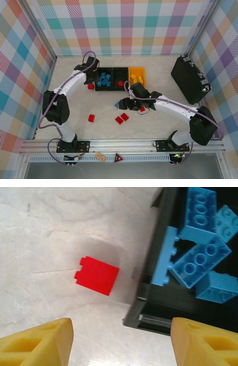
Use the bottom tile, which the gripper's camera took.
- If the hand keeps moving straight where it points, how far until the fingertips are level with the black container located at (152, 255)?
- about 0.057 meters
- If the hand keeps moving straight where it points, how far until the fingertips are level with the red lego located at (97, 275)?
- about 0.090 meters
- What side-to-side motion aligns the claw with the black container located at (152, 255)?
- 0.025 meters to the right
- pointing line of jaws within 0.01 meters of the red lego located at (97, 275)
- nope
